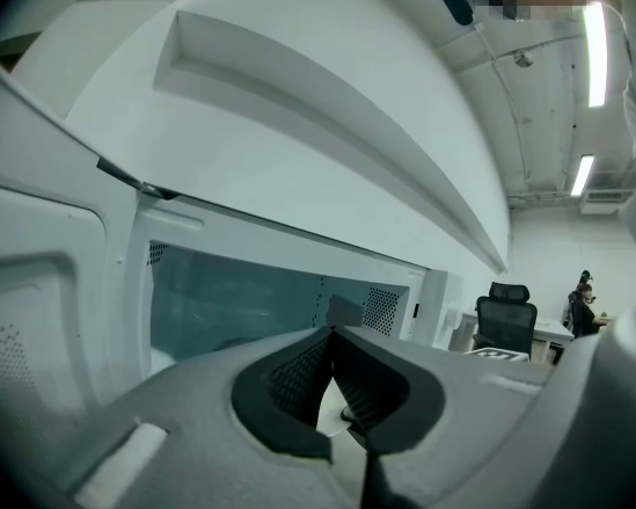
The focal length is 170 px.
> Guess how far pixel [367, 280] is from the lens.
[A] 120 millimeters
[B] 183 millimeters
B
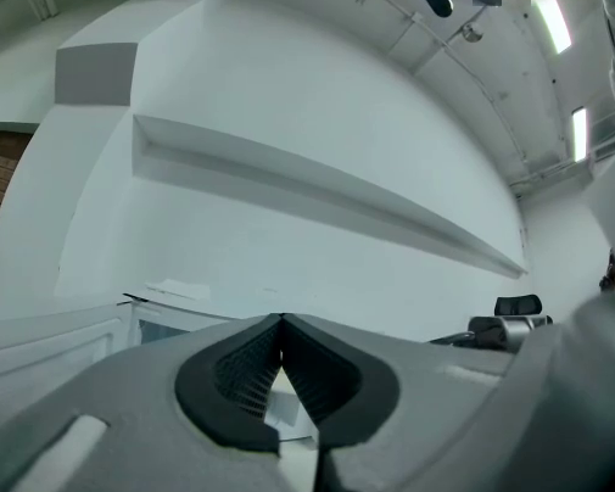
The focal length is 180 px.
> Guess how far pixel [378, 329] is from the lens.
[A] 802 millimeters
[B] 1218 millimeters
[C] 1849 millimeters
A
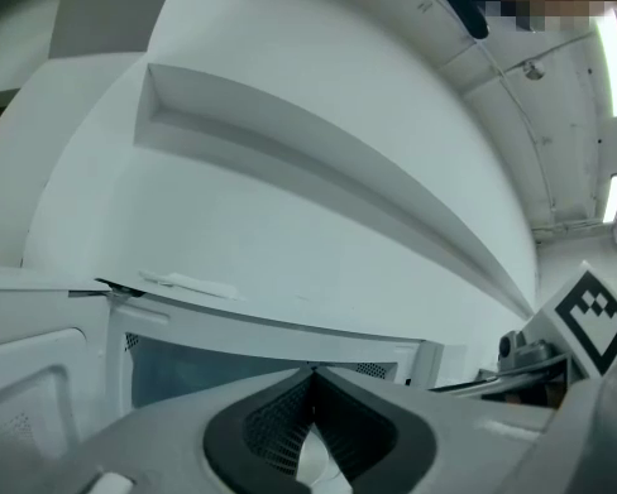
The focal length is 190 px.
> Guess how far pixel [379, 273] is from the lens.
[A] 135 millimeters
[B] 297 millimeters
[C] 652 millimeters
C
